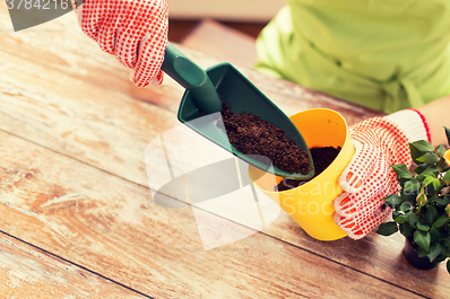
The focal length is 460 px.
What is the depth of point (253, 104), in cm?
56.2
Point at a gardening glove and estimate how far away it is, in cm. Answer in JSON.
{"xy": [375, 169], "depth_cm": 52.1}
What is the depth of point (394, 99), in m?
0.76
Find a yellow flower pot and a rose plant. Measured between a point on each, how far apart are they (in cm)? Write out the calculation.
Yellow flower pot: pixel (320, 186), depth ≈ 48.8 cm
Rose plant: pixel (449, 200), depth ≈ 44.7 cm
Offset across the image ≈ 12.3 cm
Depth offset = 48.8 - 44.7 = 4.1 cm
Total distance = sqrt(offset across the image^2 + depth offset^2) = sqrt(12.3^2 + 4.1^2) = 13.0 cm
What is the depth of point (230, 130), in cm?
54.1
